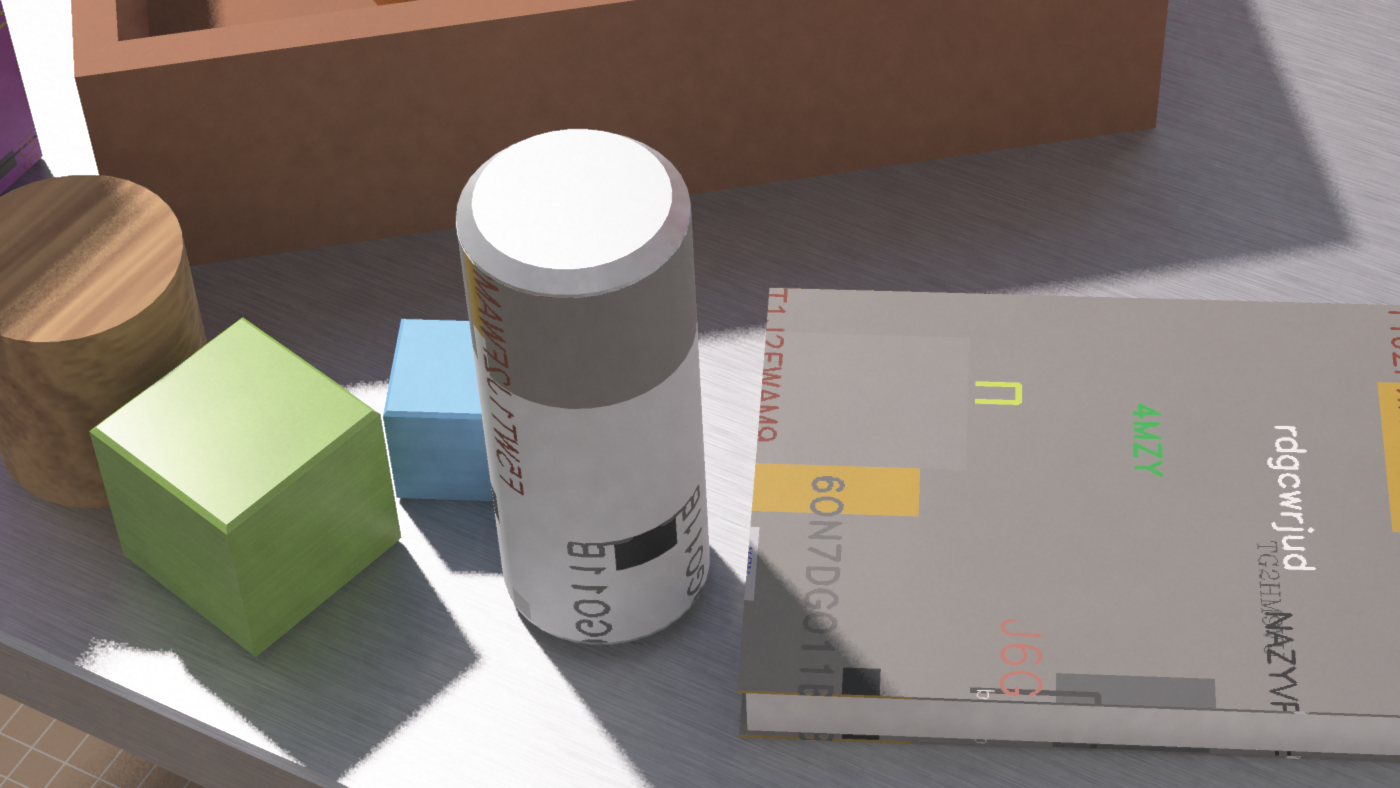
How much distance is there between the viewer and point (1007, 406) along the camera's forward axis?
79.3cm

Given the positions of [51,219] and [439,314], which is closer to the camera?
[51,219]

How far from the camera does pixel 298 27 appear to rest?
81.9 centimetres

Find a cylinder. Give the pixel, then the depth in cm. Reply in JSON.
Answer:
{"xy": [84, 322], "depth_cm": 76.3}

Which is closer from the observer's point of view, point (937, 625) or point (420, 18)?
point (937, 625)

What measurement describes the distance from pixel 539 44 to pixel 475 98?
0.025 meters

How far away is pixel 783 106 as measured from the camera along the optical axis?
85.9cm

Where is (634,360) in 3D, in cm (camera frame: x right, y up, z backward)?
(-1.5, 0.8, -69.2)

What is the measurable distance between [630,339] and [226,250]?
0.215m

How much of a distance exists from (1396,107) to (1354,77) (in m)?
0.017

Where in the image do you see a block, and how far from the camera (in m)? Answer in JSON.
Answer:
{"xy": [248, 484], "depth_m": 0.742}

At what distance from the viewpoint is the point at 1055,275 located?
85.1 cm

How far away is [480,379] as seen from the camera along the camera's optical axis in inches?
28.18

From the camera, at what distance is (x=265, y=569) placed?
75.4 centimetres

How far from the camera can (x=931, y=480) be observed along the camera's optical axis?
2.551 feet

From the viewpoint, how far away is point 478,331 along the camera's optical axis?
70.0 cm

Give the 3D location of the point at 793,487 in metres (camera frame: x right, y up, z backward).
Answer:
(0.024, -0.024, -0.778)

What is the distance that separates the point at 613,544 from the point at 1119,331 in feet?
0.525
